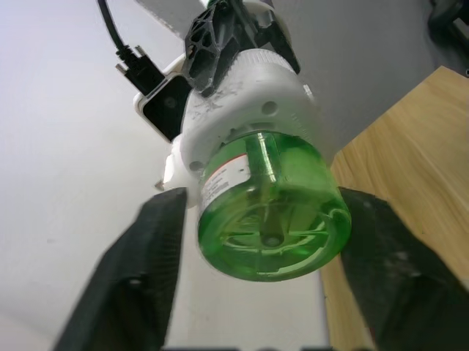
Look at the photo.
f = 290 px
### Measure the width of the glossy green bottle from the image. Use m.
roughly 0.040 metres

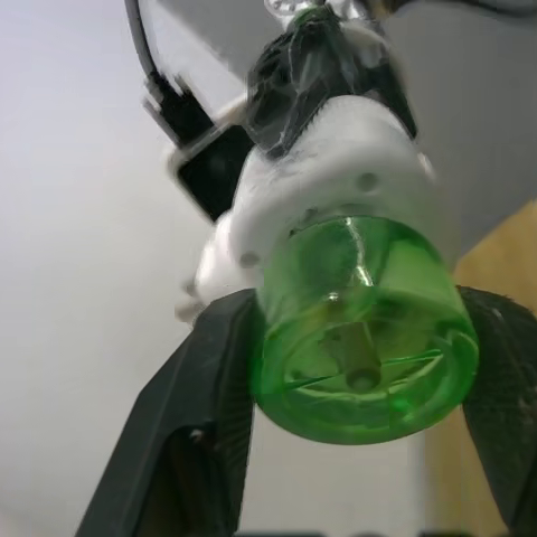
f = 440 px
### Measure the width of the green liquid bottle from the image. Use m.
roughly 0.036 metres

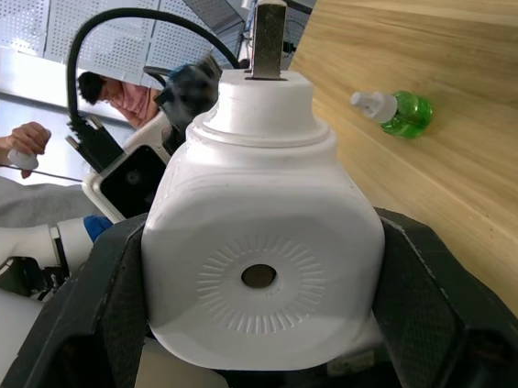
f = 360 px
### Measure the width of the white cap at (380,105) from the image. Use m.
roughly 0.024 metres

